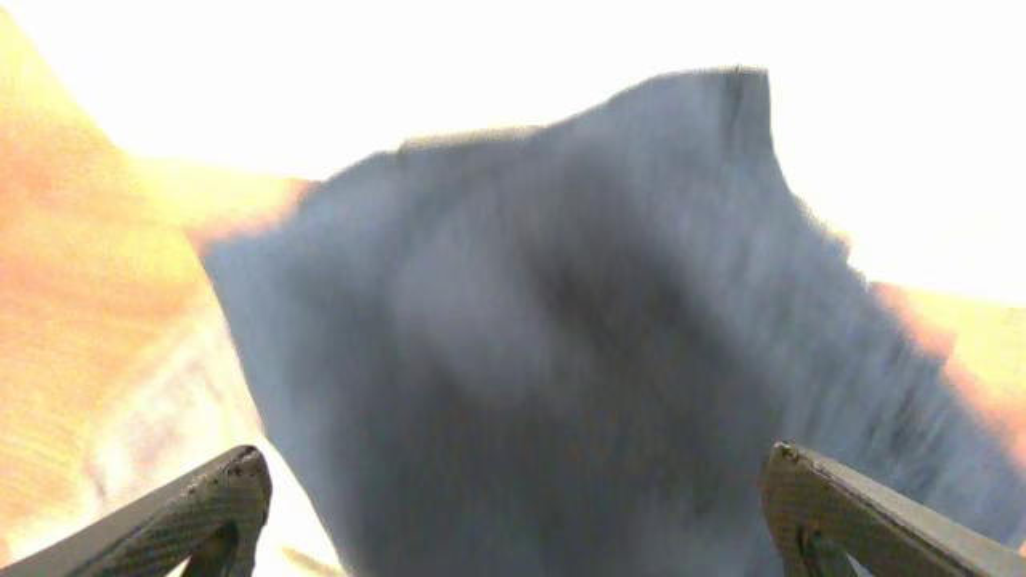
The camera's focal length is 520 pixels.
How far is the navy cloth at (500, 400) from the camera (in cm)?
22.2
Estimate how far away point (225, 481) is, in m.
0.08
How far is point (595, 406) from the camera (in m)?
0.20
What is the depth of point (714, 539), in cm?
17.5
